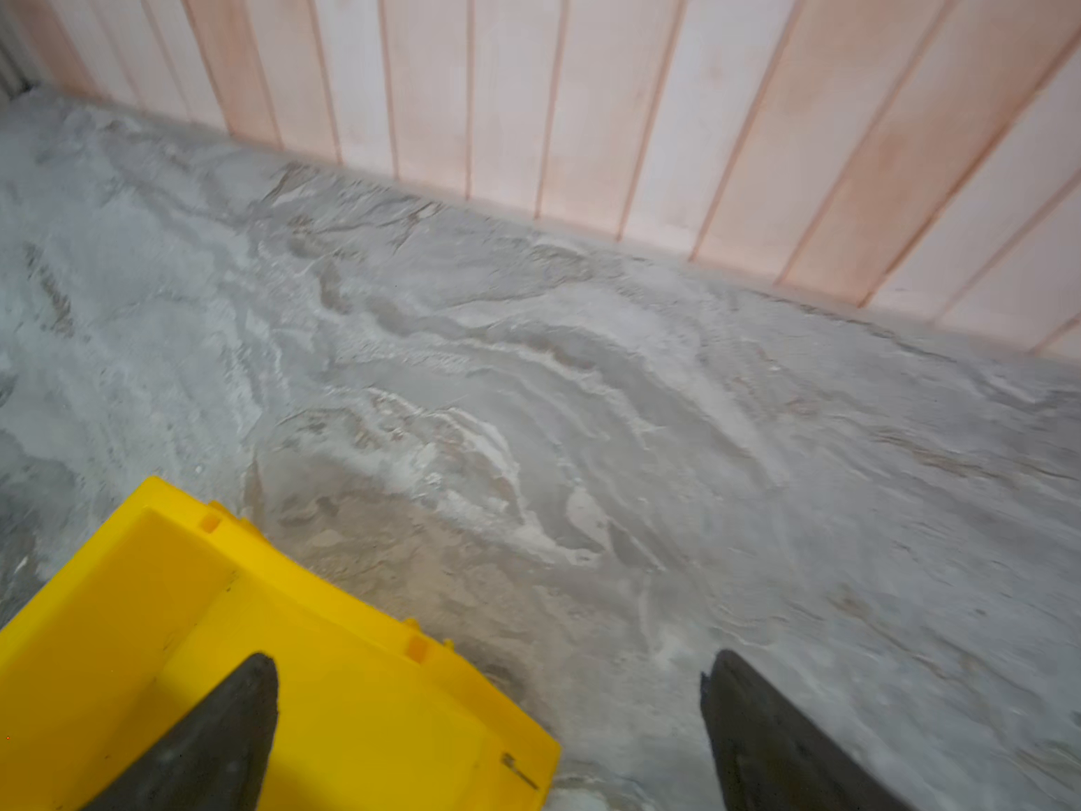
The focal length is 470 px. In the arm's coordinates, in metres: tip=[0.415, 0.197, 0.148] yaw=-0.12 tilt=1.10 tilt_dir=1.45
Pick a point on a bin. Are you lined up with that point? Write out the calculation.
Bin: pixel (141, 654)
Spot straight below the gripper: (483, 714)
Error right in the picture ~ -0.145 m
Error up in the picture ~ 0.025 m
Picture right, in the arm's axes = (cos(yaw), sin(yaw)) = (cos(-0.12), sin(-0.12)) = (0.993, -0.120)
Picture up, in the arm's axes = (-sin(yaw), cos(yaw)) = (0.120, 0.993)
Move = error right * picture right + error up * picture up = -0.145 * (0.993, -0.120) + 0.025 * (0.120, 0.993) = (-0.141, 0.042) m
New position = tip + move = (0.415, 0.197) + (-0.141, 0.042) = (0.274, 0.239) m
Length of the move = sqrt((-0.141)**2 + 0.042**2) = 0.147 m
Lined up (within 0.02 m)? 0.147 >= 0.02, so no
